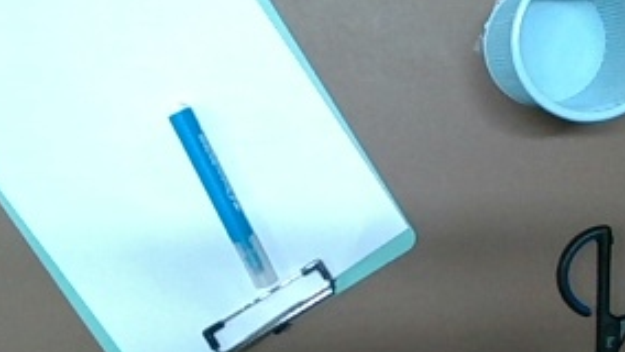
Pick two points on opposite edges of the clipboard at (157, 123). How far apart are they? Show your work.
Actual size ≈ 22.0 cm
Edge pixels: (13, 219), (290, 35)
Size in pixels = √((290 - 13)² + (219 - 35)²) = 333 px
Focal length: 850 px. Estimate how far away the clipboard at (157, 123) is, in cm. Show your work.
Depth = focal length · actual size / size in pixels = 850 · 22.0 / 333 = 56.2 cm
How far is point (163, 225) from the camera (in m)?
0.569
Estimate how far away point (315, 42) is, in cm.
55.3
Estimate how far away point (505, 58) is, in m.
0.485
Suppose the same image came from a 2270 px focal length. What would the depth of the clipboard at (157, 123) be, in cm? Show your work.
Depth = focal length · actual size / size in pixels = 2270 · 22.0 / 333 = 150.0 cm
